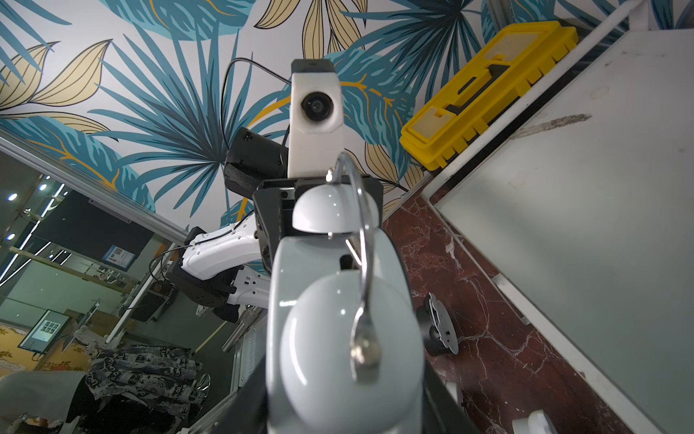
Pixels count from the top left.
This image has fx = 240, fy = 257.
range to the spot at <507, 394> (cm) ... 38
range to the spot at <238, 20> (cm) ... 51
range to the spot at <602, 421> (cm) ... 31
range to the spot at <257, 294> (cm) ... 48
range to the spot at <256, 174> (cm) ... 26
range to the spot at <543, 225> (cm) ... 17
